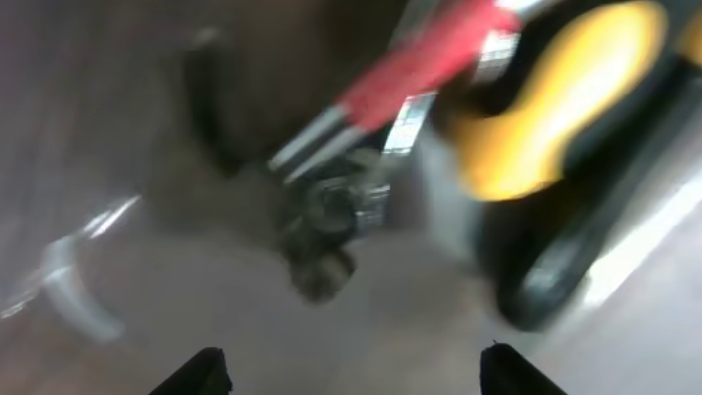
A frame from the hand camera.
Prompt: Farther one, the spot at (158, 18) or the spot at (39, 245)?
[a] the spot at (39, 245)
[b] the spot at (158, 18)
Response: a

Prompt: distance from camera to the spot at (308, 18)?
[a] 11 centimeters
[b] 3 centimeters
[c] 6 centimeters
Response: a

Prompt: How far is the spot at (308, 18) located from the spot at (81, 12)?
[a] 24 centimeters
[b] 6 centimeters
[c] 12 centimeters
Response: b

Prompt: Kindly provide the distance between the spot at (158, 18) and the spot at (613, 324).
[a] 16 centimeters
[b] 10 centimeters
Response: a

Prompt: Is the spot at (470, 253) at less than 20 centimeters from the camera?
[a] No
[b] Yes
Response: b

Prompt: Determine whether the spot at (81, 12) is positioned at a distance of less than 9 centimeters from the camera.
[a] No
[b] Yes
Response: a

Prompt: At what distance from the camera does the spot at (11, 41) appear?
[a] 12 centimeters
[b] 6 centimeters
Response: a

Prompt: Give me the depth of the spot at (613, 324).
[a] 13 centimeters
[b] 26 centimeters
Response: a

